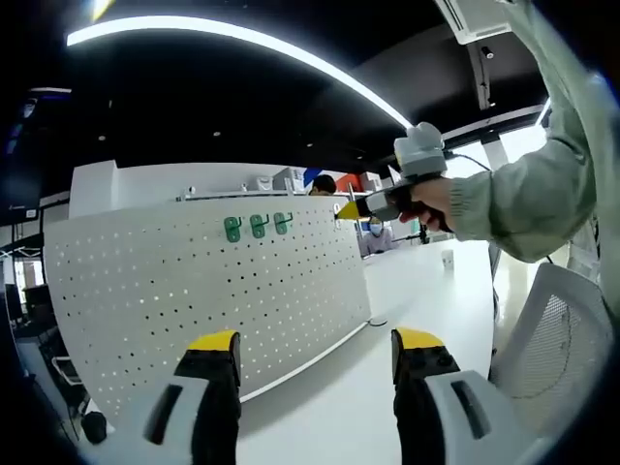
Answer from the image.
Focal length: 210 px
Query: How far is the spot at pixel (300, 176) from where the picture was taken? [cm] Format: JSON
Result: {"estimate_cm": 338.4}
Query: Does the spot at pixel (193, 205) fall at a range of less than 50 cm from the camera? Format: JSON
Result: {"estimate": true}
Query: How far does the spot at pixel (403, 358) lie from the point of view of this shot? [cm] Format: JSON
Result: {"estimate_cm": 7.4}
